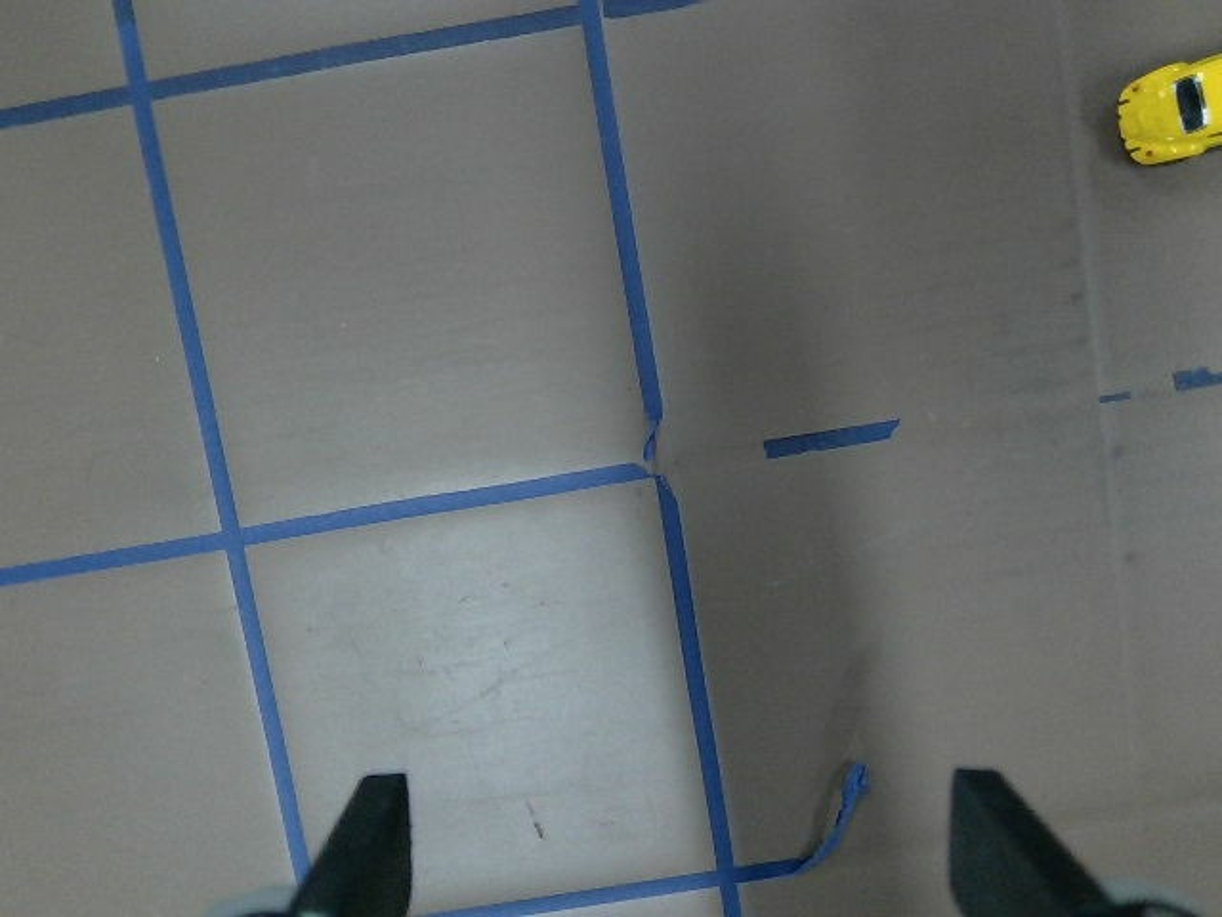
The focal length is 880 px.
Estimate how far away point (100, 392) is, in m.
0.481
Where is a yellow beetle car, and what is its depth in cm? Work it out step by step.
Pixel: (1165, 109)
Edges: (1165, 67), (1182, 157)
Span in pixels = √((1182 − 1165)² + (157 − 67)²) = 92 px
True span ≈ 4.5 cm
Depth = focal length × true span ÷ span in pixels = 880 × 4.5 ÷ 92 = 43.0 cm
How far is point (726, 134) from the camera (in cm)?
46.6
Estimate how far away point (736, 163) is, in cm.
46.8
